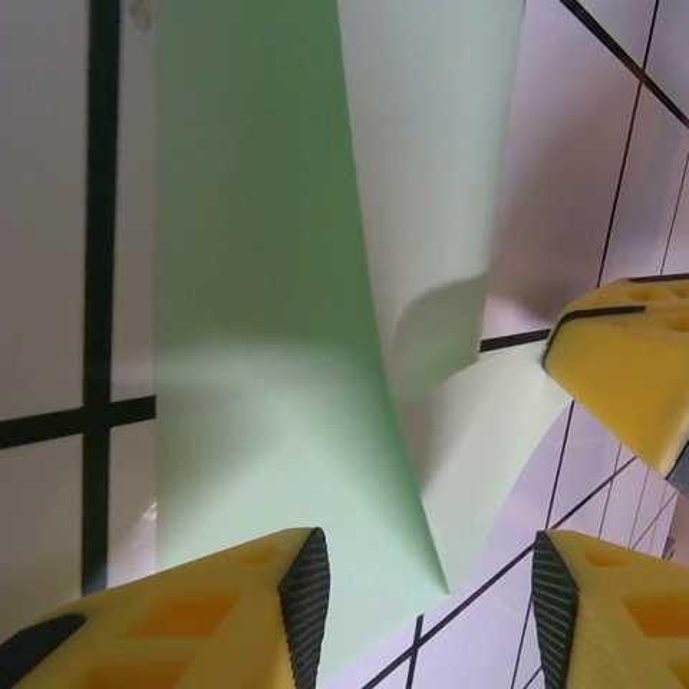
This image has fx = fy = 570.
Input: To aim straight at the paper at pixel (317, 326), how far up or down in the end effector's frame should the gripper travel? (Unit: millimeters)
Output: up 26
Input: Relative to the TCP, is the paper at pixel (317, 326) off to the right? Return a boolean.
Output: False
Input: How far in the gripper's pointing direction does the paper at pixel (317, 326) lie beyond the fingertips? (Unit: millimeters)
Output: 34
